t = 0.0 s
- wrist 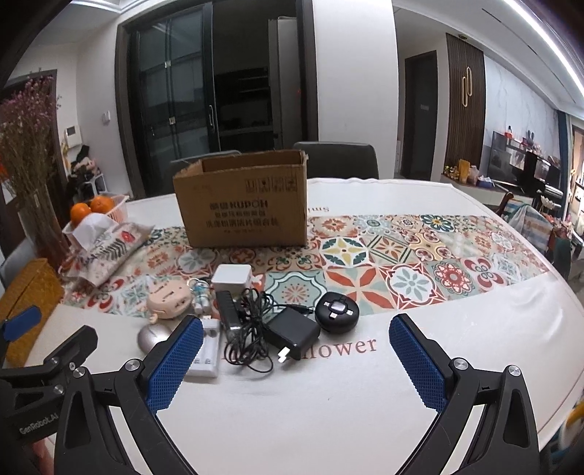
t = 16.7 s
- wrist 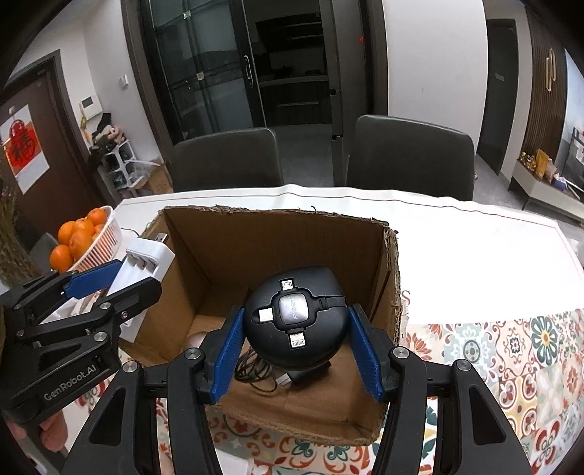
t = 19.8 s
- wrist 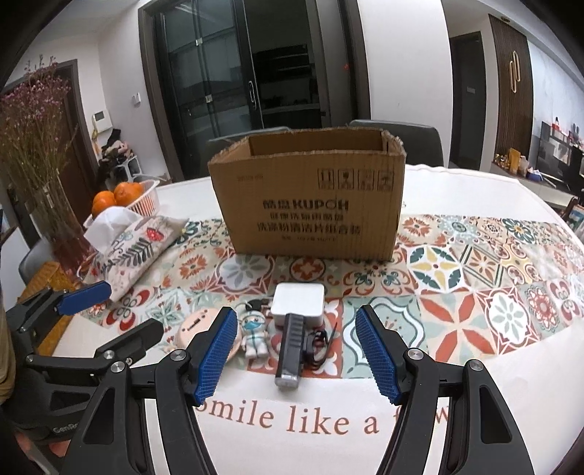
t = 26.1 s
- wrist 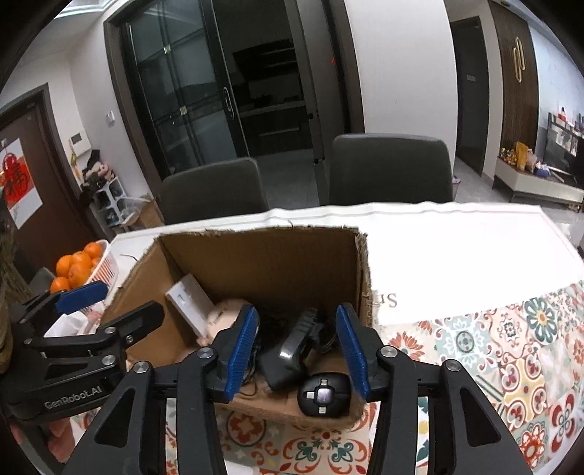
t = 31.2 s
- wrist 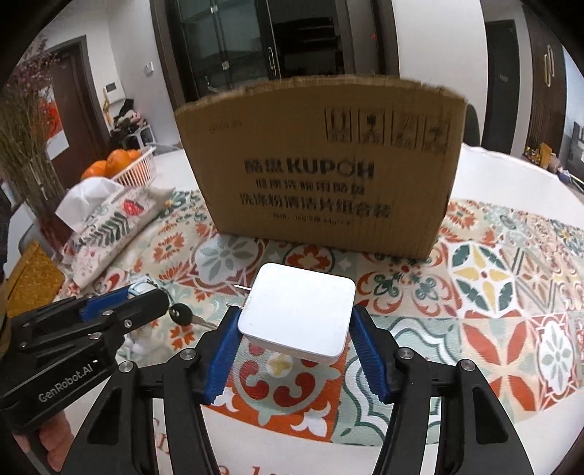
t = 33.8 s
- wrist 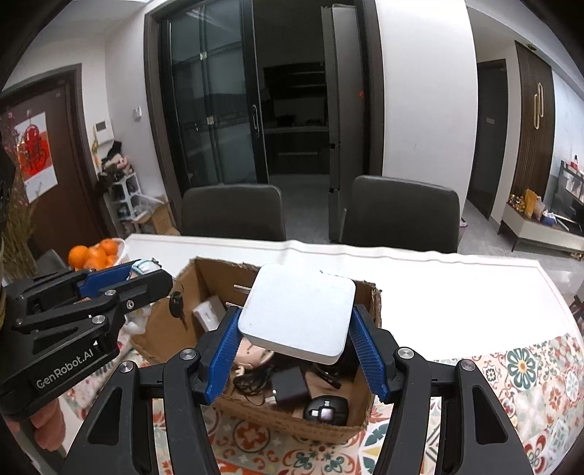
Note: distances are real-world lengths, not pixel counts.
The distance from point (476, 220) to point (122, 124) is 372.4 centimetres.
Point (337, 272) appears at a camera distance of 46.2 centimetres.
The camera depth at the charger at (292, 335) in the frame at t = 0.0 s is 22.4 centimetres.
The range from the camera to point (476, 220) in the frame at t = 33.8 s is 202.1 centimetres.
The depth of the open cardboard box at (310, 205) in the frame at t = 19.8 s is 25.5 centimetres.
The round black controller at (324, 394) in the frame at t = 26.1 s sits 18.0 centimetres from the camera.
